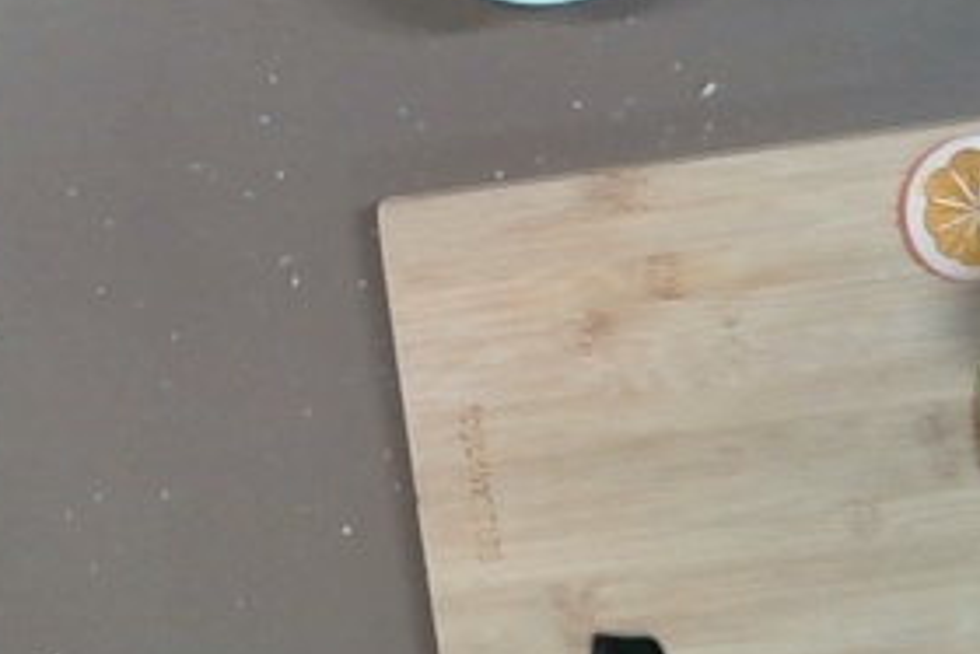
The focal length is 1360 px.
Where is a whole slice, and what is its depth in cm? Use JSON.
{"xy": [978, 194], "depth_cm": 52.6}
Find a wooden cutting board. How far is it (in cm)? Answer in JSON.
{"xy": [698, 431], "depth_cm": 54.8}
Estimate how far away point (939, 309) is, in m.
0.536
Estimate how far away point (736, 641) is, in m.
0.559
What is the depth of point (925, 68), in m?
0.539
